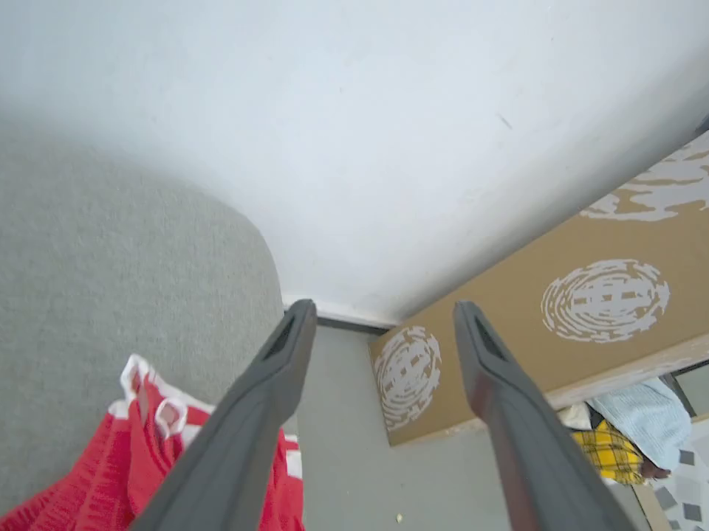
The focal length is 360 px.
[INFO] the spot at pixel column 504, row 284 z distance from camera: 631 mm
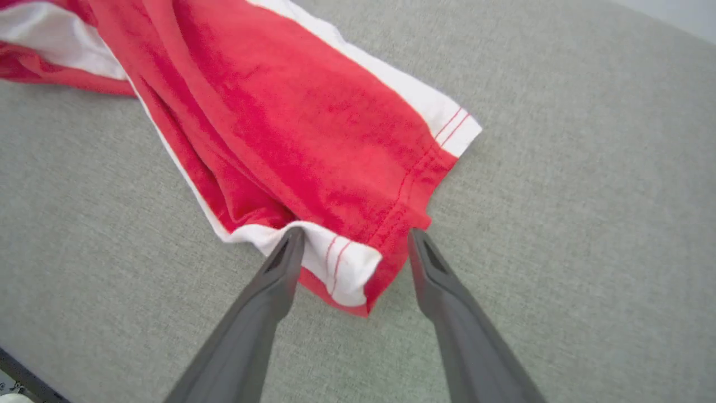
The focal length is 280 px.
[INFO] the spot at pixel column 226, row 271 z distance from camera: 135 mm
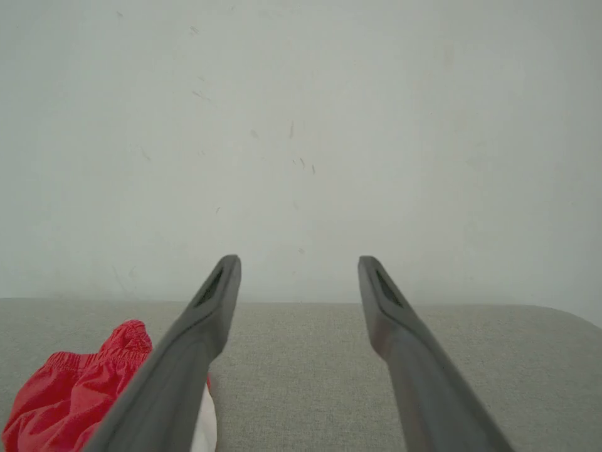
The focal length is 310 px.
[INFO] the spot at pixel column 592, row 101 z distance from camera: 452 mm
